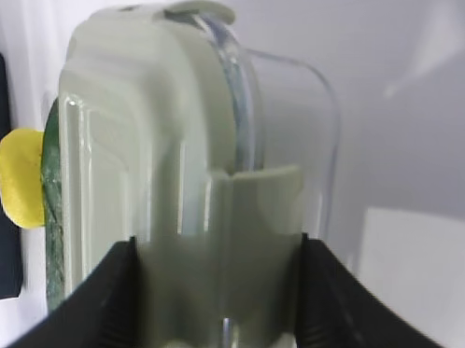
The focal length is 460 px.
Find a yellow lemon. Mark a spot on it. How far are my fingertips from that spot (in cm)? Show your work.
Where the fingertips would meet: pixel (216, 268), depth ≈ 12.1 cm
Yellow lemon: pixel (20, 146), depth ≈ 30.3 cm
Forward = object depth - fingertip depth = 30.3 - 12.1 = 18.2 cm
Right of the fingertips ≈ -13.1 cm
Down from the fingertips ≈ -4.2 cm
Straight-line distance = √(forward² + right² + down²) = √(18.2² + (-13.1)² + (-4.2)²) = 22.8 cm
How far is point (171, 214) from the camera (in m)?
0.102
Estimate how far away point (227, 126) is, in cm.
9.7
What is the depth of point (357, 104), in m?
0.142
